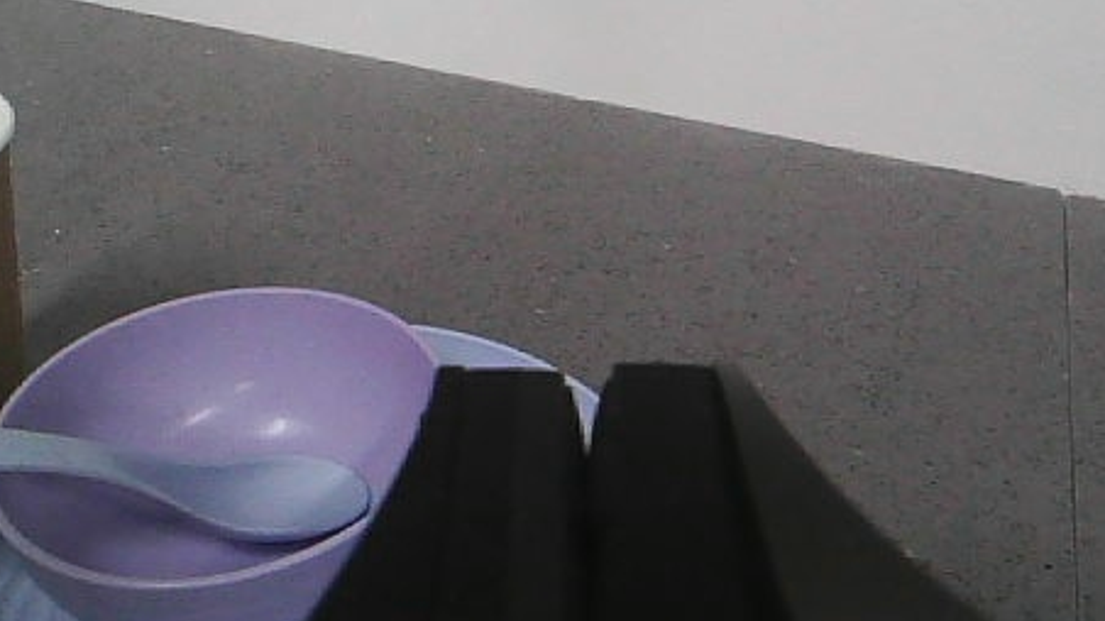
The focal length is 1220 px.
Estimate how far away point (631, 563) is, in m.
0.088
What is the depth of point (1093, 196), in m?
0.649
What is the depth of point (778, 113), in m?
0.690
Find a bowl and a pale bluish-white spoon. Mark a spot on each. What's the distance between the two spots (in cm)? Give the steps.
Bowl: pixel (235, 372), depth ≈ 42.3 cm
Pale bluish-white spoon: pixel (257, 499), depth ≈ 39.6 cm
Gap in the image plane ≈ 3.9 cm
Depth gap = 42.3 - 39.6 = 2.7 cm
Total distance = sqrt(gap in the image plane^2 + depth gap^2) = sqrt(3.9^2 + 2.7^2) = 4.7 cm
